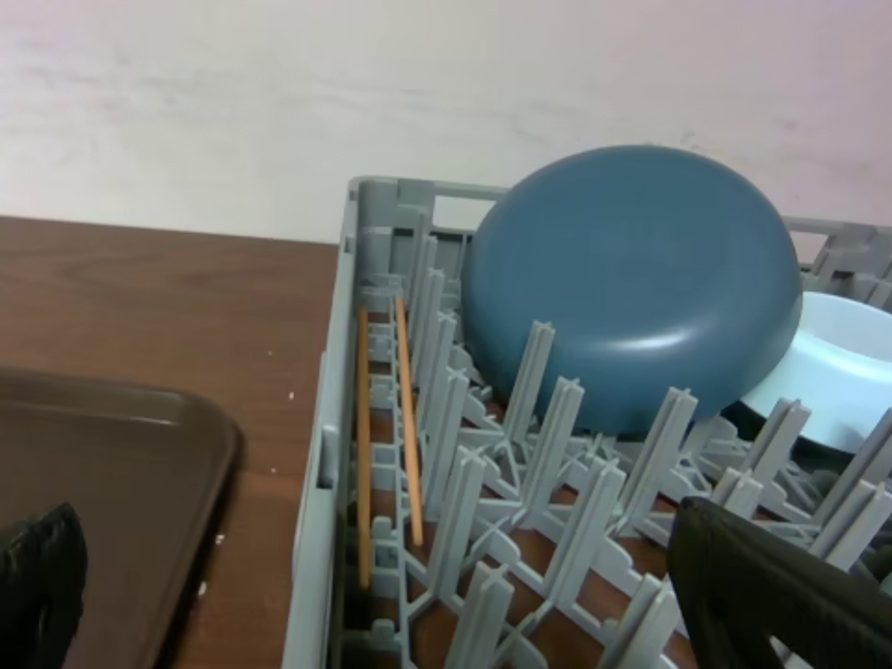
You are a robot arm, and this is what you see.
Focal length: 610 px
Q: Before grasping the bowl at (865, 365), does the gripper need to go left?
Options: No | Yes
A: No
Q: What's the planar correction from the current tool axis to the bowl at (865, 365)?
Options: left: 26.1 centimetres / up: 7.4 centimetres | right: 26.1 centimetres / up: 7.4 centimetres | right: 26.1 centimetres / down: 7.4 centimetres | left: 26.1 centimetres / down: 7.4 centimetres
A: right: 26.1 centimetres / down: 7.4 centimetres
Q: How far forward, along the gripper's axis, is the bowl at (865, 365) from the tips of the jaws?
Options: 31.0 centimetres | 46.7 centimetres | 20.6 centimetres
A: 20.6 centimetres
